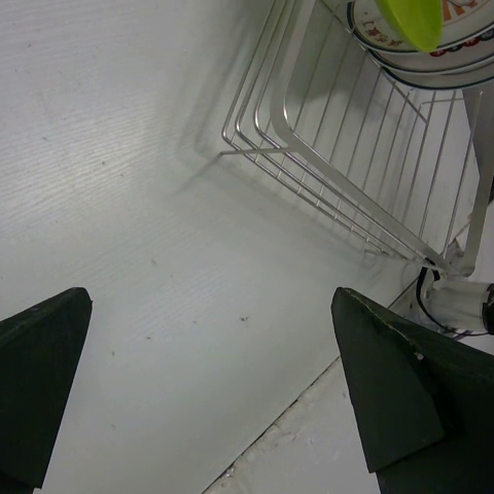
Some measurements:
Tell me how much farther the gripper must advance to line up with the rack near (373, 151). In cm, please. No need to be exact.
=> About 33cm, forward only.
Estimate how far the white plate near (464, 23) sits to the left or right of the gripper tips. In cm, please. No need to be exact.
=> 23cm right, more or less.
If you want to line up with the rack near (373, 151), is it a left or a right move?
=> From what I can see, right.
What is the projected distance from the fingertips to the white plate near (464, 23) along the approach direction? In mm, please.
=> The white plate near (464, 23): 323mm.
